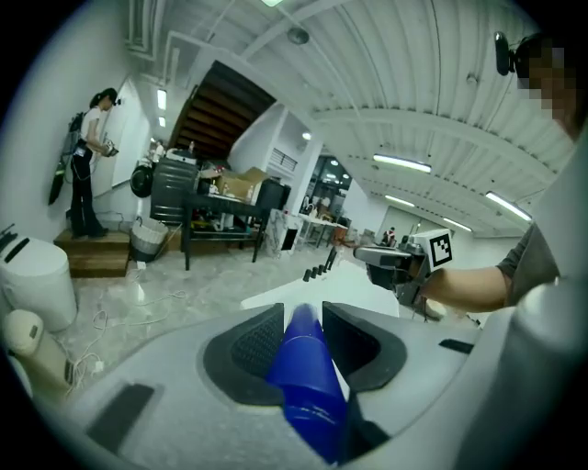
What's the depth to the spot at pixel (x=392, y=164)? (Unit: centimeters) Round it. 293
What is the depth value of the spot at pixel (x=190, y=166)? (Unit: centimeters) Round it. 138
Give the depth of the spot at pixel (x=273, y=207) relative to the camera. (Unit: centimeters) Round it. 282
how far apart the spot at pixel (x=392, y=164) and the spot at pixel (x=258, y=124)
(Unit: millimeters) 3325
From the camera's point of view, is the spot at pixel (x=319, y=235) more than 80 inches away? yes
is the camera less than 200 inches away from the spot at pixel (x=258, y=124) yes
